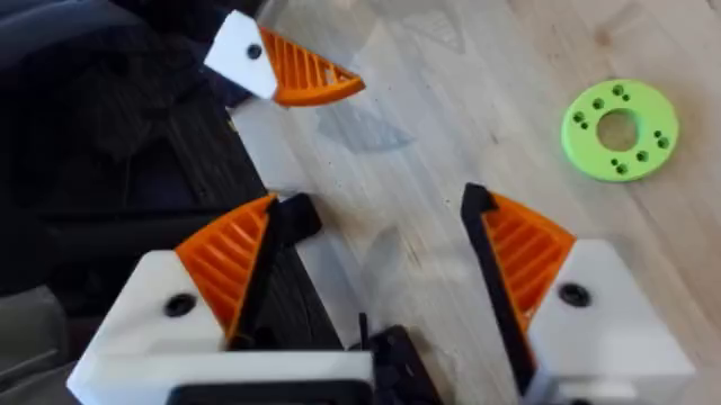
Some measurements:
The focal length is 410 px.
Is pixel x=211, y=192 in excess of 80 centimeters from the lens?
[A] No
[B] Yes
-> B
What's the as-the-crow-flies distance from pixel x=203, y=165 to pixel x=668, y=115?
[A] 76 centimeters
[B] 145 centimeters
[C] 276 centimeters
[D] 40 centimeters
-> B
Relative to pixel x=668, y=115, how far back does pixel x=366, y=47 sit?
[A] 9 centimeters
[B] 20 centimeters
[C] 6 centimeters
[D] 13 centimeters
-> A
